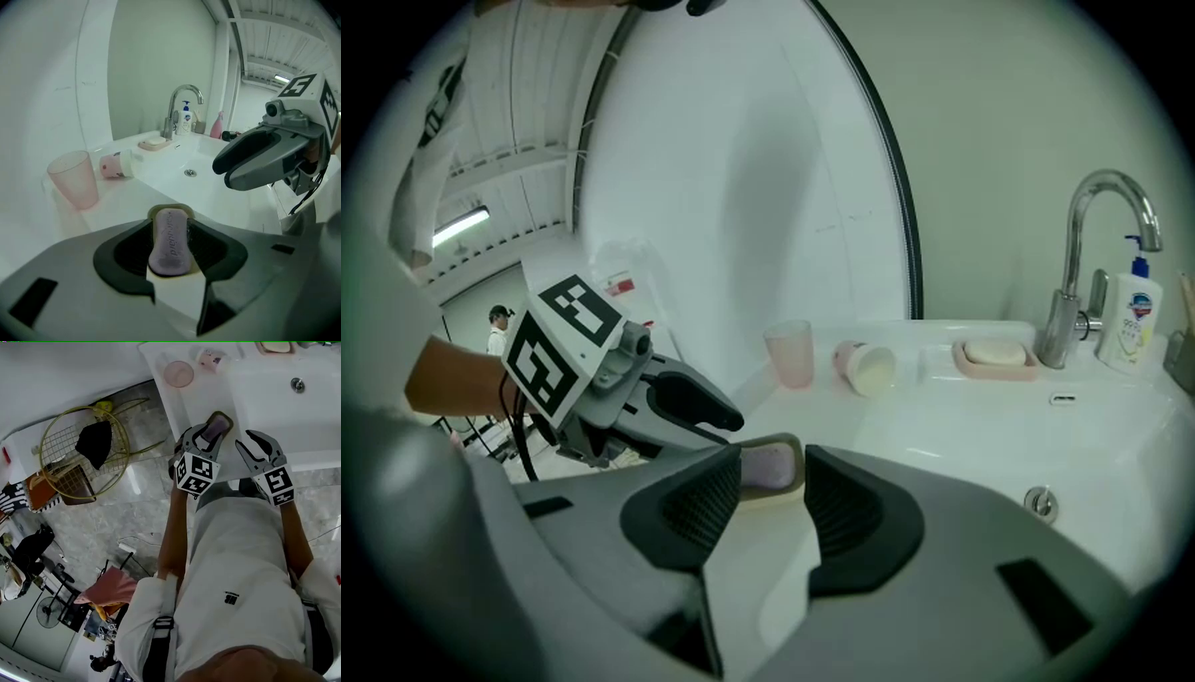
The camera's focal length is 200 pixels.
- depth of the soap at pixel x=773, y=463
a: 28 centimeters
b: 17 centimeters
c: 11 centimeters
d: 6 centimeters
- b
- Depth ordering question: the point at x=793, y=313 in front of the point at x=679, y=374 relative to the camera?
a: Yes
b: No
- b
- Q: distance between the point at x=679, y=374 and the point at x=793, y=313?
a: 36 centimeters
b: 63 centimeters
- a
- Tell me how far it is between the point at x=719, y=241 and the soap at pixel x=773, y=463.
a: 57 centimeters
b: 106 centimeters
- a
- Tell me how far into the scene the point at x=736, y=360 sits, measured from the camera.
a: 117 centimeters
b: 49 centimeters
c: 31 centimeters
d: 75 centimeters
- d
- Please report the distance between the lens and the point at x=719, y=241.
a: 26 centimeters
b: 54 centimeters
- b
